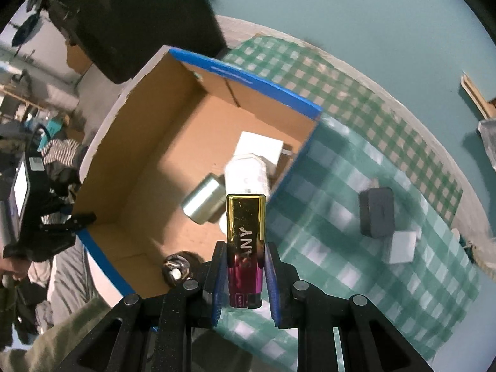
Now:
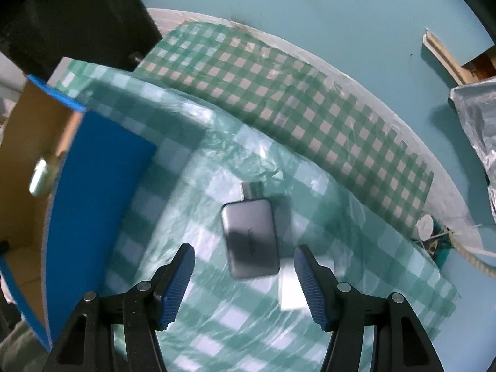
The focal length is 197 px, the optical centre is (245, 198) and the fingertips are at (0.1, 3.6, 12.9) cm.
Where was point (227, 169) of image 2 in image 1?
[358, 169]
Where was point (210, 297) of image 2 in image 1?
[339, 259]
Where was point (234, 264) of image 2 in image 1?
[372, 225]
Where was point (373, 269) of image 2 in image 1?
[431, 245]
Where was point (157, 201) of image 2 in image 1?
[309, 186]
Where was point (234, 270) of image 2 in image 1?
[372, 229]
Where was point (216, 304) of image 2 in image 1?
[343, 265]
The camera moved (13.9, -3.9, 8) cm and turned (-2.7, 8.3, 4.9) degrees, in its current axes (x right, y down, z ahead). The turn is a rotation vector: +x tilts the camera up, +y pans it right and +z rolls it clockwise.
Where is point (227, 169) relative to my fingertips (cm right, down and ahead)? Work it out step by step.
In image 1: (358, 169)
Lens distortion: too large to triangulate
Estimated depth ≈ 18.3 cm
Right of the camera = (x - centre x) × depth / focal length = (227 - 245) × 18.3 / 197 = -1.7 cm
Down from the camera = (y - centre y) × depth / focal length = (169 - 198) × 18.3 / 197 = -2.7 cm
From the fingertips = (right, down, depth) - fingertips = (-1.7, -2.7, 18.3) - (0.1, 3.6, 12.9) = (-1.8, -6.3, 5.4) cm
Between the fingers? no
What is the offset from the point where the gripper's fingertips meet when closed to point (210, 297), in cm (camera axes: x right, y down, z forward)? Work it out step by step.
In image 1: (339, 259)
Lens distortion: too large to triangulate
Estimated depth ≈ 18.5 cm
Right of the camera ≈ -3.6 cm
Down from the camera ≈ 10.4 cm
From the fingertips = (right, down, depth) - fingertips = (-3.6, 10.4, 18.5) - (0.1, 3.6, 12.9) = (-3.7, 6.8, 5.6) cm
Between the fingers? no
